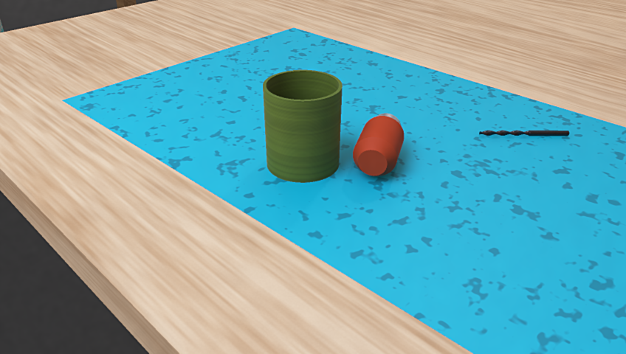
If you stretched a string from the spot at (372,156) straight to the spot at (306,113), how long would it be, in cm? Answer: Around 4.6cm.
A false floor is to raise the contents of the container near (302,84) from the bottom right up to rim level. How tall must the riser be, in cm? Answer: Around 4.9cm.
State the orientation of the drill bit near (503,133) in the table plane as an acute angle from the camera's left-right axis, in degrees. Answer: Around 0 degrees.
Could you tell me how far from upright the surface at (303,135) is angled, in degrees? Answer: Around 0 degrees.
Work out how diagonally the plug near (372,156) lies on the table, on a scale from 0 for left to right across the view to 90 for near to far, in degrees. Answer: Around 74 degrees.
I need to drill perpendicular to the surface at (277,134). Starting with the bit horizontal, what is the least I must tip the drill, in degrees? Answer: Around 0 degrees.
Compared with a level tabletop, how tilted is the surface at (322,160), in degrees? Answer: Around 90 degrees.
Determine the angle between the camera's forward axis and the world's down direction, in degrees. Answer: Around 58 degrees.
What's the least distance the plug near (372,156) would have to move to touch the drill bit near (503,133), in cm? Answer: Around 5.8cm.
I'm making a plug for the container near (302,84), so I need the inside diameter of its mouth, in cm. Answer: Around 4.1cm.
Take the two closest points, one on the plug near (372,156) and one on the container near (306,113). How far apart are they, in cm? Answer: Around 0.9cm.
